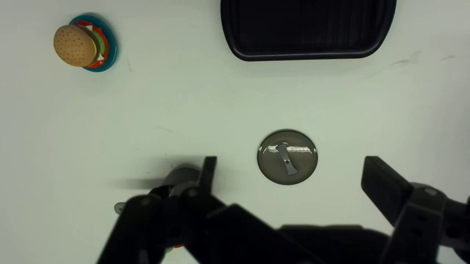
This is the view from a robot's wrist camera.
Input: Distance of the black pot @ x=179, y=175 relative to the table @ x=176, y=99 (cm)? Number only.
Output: 14.4
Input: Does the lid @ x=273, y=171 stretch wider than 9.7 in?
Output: No
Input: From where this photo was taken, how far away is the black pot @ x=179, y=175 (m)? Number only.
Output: 0.504
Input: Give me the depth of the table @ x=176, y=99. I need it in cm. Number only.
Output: 50.8
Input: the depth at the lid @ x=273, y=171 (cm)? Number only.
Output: 52.4
